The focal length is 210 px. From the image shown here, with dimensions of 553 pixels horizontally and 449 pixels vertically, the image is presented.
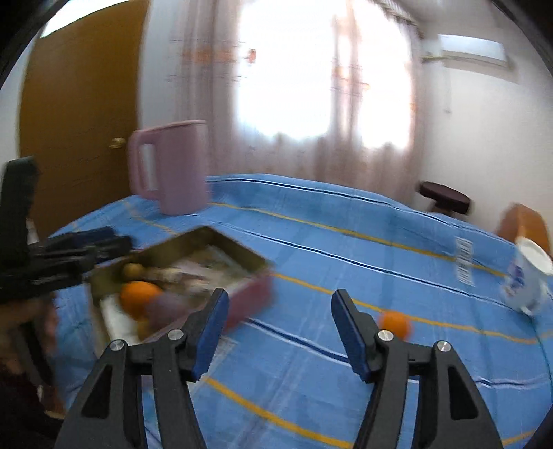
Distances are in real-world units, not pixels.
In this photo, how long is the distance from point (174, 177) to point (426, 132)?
2.578 metres

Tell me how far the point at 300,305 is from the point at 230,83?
1.106 m

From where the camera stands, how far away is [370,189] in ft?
5.711

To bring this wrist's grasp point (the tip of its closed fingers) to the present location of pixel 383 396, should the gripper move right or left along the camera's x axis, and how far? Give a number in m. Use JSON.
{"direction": "right", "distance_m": 0.029}

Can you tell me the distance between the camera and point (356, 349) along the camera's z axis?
0.070 meters

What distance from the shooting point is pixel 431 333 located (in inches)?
6.89

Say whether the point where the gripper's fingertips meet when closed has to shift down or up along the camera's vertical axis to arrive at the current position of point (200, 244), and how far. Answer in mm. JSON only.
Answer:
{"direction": "up", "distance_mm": 26}

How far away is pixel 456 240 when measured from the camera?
0.285 m

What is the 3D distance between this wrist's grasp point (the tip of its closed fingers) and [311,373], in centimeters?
9.1

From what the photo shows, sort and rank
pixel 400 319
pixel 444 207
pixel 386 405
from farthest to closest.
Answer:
1. pixel 444 207
2. pixel 400 319
3. pixel 386 405

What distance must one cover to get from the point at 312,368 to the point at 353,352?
11.3 cm

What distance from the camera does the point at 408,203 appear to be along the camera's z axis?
2120mm

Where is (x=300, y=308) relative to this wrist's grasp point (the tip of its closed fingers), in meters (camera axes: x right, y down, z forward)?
(0.023, 0.042, 0.097)

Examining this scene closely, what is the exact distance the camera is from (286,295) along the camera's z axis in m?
0.244

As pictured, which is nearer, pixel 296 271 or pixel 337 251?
pixel 296 271

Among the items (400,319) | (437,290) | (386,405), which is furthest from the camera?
(437,290)

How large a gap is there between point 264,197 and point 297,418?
1.379ft

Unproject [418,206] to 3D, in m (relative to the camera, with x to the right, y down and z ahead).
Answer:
(1.614, -0.368, 2.048)

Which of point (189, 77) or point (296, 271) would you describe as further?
point (189, 77)

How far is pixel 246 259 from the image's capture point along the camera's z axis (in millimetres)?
265

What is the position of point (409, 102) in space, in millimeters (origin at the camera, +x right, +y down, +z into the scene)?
(1333, -1385, 1529)

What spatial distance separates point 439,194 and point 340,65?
1.345m

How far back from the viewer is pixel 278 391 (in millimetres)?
141

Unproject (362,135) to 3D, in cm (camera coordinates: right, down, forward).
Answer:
(65.7, -80.2, 143.3)

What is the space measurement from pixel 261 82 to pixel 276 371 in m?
1.230

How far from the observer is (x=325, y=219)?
40.0cm

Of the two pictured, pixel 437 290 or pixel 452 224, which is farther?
pixel 452 224
